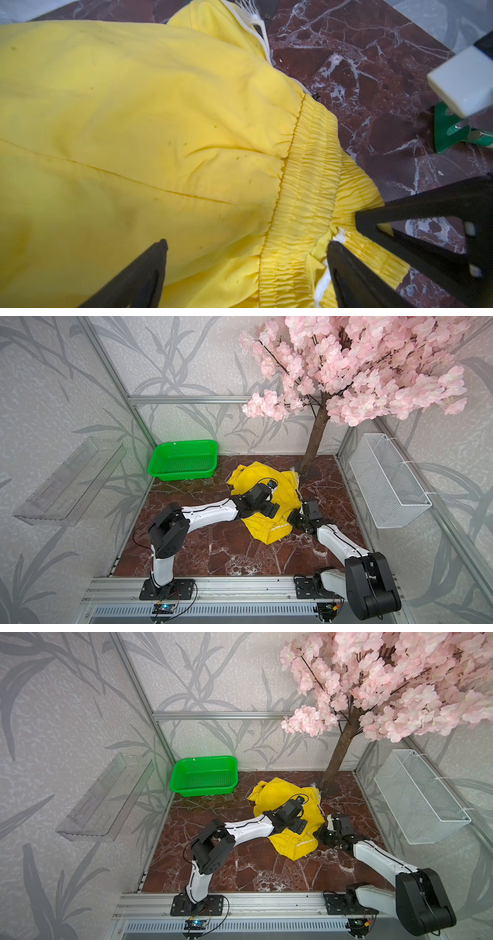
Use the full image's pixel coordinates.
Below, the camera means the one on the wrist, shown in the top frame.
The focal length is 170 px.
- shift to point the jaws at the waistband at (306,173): 5.4 cm to the right / 0.5 cm up.
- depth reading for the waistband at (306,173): 15.1 cm.
